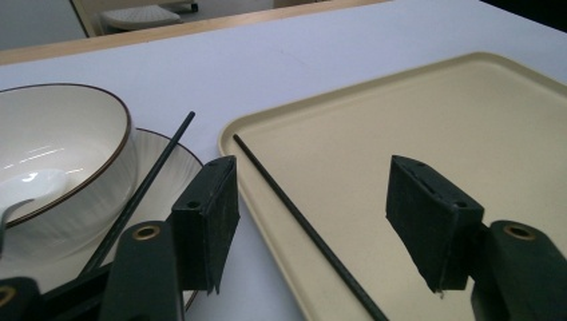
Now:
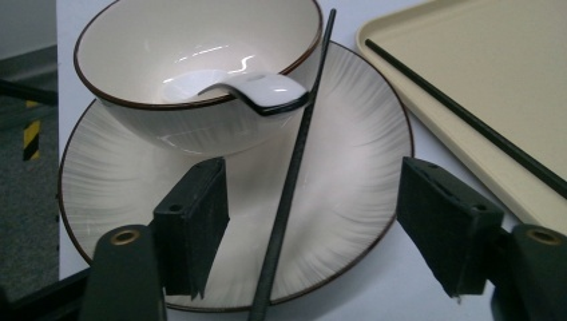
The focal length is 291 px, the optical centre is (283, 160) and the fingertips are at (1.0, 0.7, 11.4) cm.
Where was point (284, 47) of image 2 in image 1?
[107, 143]
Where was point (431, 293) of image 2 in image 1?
out of view
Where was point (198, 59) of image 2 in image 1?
[29, 164]
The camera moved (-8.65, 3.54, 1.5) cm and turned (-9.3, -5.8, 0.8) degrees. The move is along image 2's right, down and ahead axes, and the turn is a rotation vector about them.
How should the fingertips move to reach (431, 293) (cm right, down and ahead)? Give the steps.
Match in image 1: out of view, so can't triangulate
Depth: about 13.3 cm
Right of the camera = (x - centre x) * depth / focal length = (431 - 283) * 13.3 / 291 = 6.8 cm
Down from the camera = (y - centre y) * depth / focal length = (293 - 160) * 13.3 / 291 = 6.1 cm
From the fingertips = (right, down, depth) - fingertips = (6.8, 6.1, 13.3) - (1.0, 0.7, 11.4) = (5.8, 5.4, 1.9) cm
Between the fingers? no
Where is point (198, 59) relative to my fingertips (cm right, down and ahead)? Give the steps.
Match in image 1: (29, 164)
Lens distortion: small
With the camera's turn undone = (29, 164) rotated by (9.3, 5.8, -0.8) degrees = (75, 121)
Disparity in x = 75 - 198 = -123 px
Pixels from centre = 75 - 283 = -208 px
Depth = (focal length * move right - pixels from centre * move ahead) / disparity = (291 * (-8.65) - (-208) * 1.5) / (-123) = (-2517.15 - (-312)) / (-123) = -2205.15 / (-123) = 17.9 cm
Right of the camera = (x - centre x) * depth / focal length = (198 - 283) * 17.9 / 291 = -5.2 cm
Down from the camera = (y - centre y) * depth / focal length = (59 - 160) * 17.9 / 291 = -6.2 cm
From the fingertips = (right, down, depth) - fingertips = (-5.2, -6.2, 17.9) - (1.0, 0.7, 11.4) = (-6.2, -6.9, 6.5) cm
Between the fingers? no
